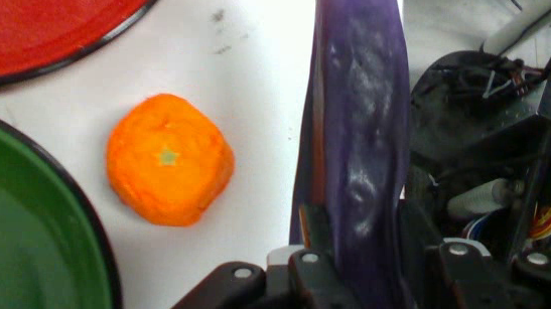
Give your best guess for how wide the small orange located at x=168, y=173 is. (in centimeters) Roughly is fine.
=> 6
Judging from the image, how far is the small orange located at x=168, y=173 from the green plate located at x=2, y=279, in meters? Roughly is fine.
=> 0.10
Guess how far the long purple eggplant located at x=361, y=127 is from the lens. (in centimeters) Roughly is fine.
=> 18
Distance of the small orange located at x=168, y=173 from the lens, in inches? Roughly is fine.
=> 11
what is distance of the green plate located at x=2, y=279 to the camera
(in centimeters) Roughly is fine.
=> 29
